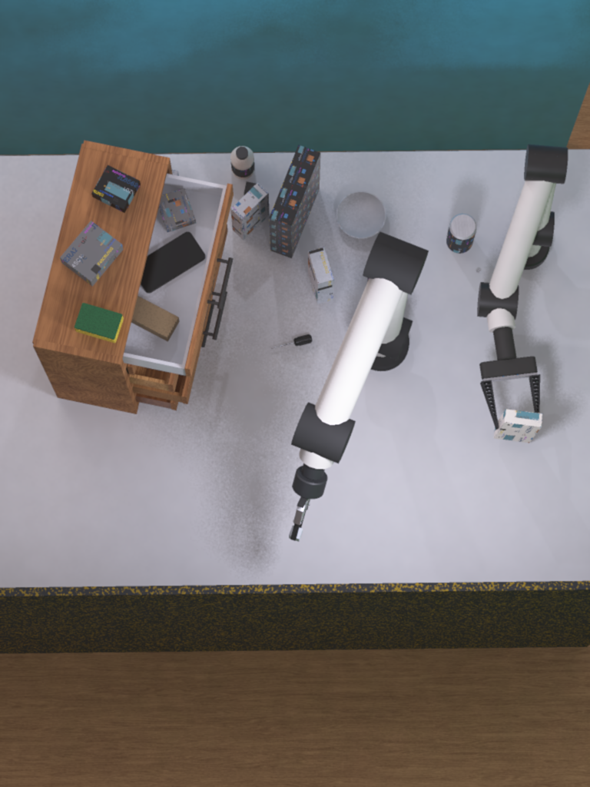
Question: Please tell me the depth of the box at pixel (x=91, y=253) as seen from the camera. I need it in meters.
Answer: 4.69 m

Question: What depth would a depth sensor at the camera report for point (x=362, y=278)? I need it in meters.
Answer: 5.24 m

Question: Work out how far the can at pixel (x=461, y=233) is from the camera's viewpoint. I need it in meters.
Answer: 5.13 m

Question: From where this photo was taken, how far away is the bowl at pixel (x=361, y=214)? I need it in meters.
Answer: 5.27 m

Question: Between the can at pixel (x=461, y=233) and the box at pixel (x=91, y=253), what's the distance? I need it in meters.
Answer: 0.96 m

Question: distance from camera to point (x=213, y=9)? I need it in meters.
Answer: 5.29 m

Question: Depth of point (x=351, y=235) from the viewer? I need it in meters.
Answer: 5.23 m

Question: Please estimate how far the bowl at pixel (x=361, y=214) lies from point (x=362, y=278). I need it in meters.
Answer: 0.16 m

